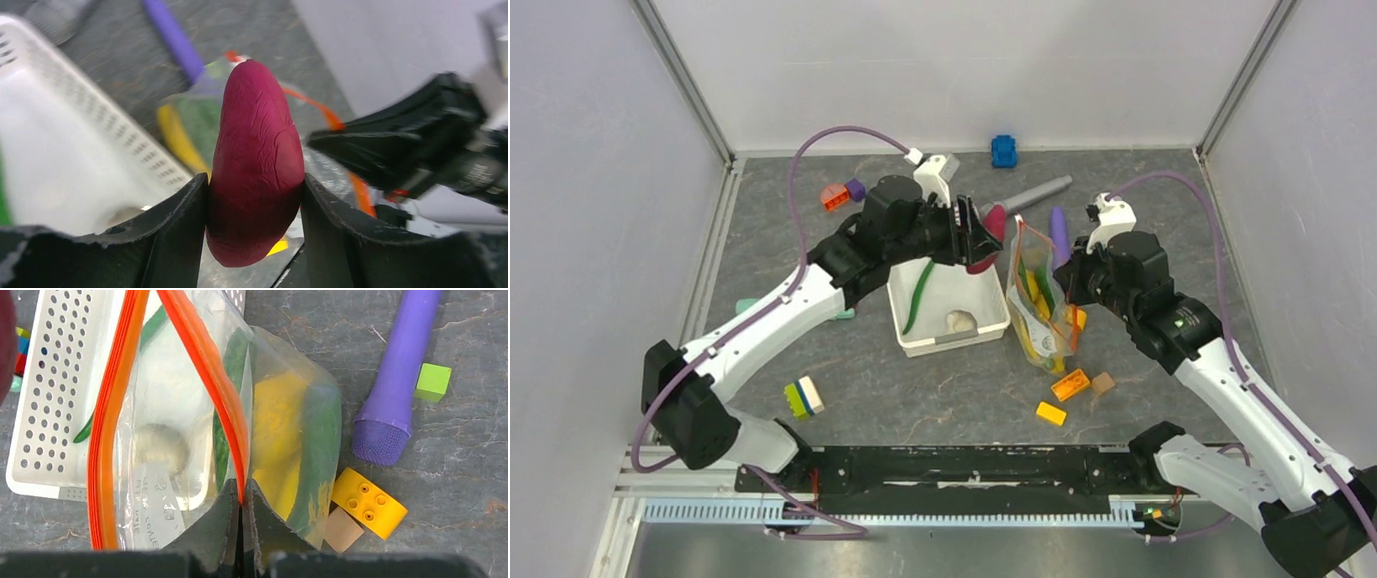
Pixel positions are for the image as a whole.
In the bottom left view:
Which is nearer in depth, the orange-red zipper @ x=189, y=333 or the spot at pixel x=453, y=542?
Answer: orange-red zipper @ x=189, y=333
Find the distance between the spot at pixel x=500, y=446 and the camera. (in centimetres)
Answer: 32.1
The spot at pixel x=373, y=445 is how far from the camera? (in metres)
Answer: 0.311
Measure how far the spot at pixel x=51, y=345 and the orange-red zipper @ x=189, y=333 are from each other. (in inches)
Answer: 13.1
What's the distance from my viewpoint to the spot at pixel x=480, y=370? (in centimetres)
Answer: 33.8
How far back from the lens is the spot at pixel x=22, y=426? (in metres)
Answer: 0.350
